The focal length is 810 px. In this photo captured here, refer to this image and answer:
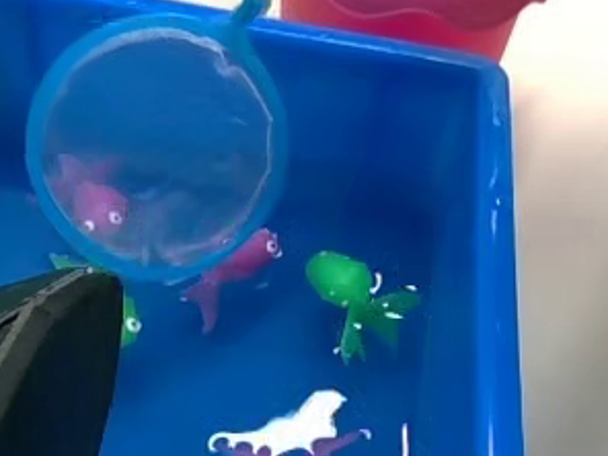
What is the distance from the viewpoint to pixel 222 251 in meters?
0.228

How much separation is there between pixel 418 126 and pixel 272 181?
0.057 metres

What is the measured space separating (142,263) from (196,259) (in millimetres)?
14

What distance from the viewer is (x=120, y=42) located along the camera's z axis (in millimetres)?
224

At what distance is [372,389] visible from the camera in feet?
0.769

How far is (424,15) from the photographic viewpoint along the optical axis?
28.3cm

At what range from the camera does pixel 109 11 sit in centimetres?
25.3

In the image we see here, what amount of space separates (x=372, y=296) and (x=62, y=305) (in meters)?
0.185

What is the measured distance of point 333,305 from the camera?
25.4 cm

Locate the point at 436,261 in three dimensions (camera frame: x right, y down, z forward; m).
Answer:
(0.042, 0.011, 0.256)

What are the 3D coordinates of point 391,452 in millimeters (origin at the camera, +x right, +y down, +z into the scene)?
(24, 62, 220)

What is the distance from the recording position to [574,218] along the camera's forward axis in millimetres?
330

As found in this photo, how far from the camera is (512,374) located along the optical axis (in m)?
0.172

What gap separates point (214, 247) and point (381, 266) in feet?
0.217

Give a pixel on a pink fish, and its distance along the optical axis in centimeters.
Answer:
(99, 202), 22.8 centimeters

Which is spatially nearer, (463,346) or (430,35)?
(463,346)
